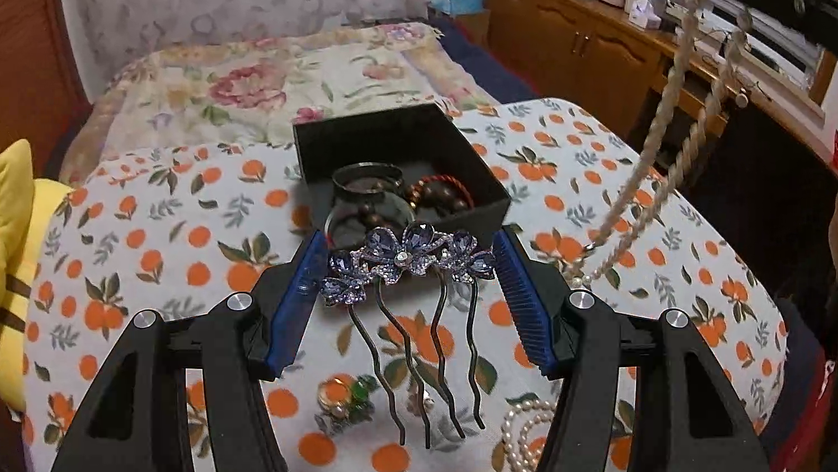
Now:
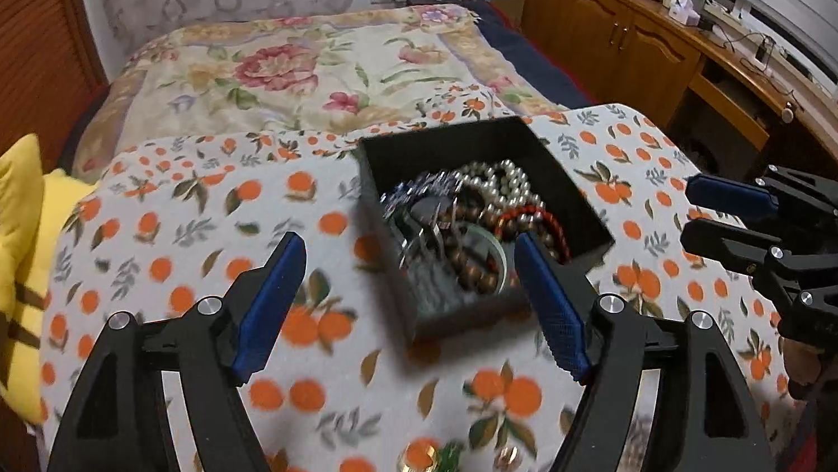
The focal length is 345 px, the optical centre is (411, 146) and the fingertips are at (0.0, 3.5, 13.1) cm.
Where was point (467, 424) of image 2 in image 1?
[381, 364]
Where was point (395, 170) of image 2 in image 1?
[330, 157]
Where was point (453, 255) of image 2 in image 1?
[370, 218]
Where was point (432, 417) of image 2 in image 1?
[349, 356]
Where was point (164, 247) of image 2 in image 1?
[139, 222]
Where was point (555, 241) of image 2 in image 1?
[467, 206]
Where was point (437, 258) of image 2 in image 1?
[362, 226]
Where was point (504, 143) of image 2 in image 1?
[424, 129]
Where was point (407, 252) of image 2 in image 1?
[331, 217]
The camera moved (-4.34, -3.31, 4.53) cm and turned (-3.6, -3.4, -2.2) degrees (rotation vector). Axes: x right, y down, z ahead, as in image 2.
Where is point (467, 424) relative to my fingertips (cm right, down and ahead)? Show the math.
In image 1: (381, 364)
Lens distortion: too large to triangulate
Depth ≈ 14.3 cm
Right of the camera ≈ 3.1 cm
Down from the camera ≈ 15.4 cm
From the fingertips = (right, down, depth) − fingertips = (3.1, 15.4, 14.3) − (0.0, 3.5, 13.1) = (3.1, 11.9, 1.2) cm
Would closing now pinch that exact spot? no
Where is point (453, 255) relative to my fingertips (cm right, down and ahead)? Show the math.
In image 1: (370, 218)
Lens distortion: small
Corrected for the turn = (370, 218) rotated by (3.6, 3.4, 2.2) degrees = (389, 194)
Disparity in x = 389 − 453 = -64 px
Pixels from centre = 389 − 411 = -22 px
Depth = (focal length × move right − pixels from centre × move ahead) ÷ disparity = (345 × (-4.34) − (-22) × 4.53) ÷ (-64) = (-1497.3 − (-99.66)) ÷ (-64) = -1397.64 ÷ (-64) = 21.8 cm
Right of the camera ≈ 2.8 cm
Down from the camera ≈ 7.2 cm
From the fingertips = (right, down, depth) − fingertips = (2.8, 7.2, 21.8) − (0.0, 3.5, 13.1) = (2.8, 3.7, 8.7) cm
Would closing now pinch that exact spot? no
